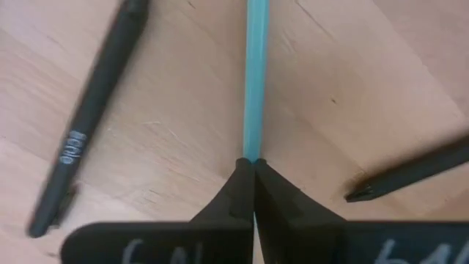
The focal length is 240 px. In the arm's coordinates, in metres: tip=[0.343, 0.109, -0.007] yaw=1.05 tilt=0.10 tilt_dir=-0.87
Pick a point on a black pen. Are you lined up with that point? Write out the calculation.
Black pen: pixel (88, 125)
Spot straight below the gripper: (256, 165)
Offset right in the picture ≈ -0.070 m
Offset up in the picture ≈ 0.025 m
Picture right, in the arm's axes = (cos(yaw), sin(yaw)) = (cos(1.05), sin(1.05)) = (0.498, 0.867)
Picture up, in the arm's axes = (-sin(yaw), cos(yaw)) = (-0.867, 0.498)
Move = offset right * picture right + offset up * picture up = -0.070 * (0.498, 0.867) + 0.025 * (-0.867, 0.498) = (-0.057, -0.048) m
New position = tip + move = (0.343, 0.109) + (-0.057, -0.048) = (0.286, 0.061) m
Length of the move = sqrt((-0.057)^2 + (-0.048)^2) = 0.075 m
Lined up (within 0.02 m)? 0.075 >= 0.02, so no
